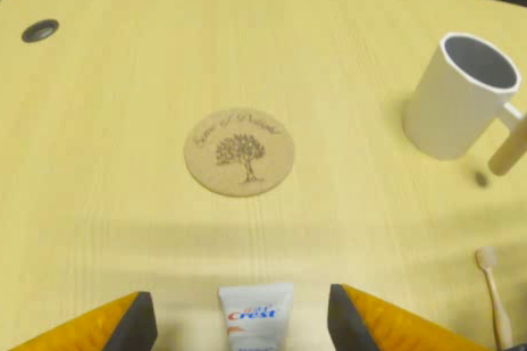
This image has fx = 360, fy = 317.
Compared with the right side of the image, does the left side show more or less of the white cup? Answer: less
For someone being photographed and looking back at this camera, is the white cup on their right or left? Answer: left
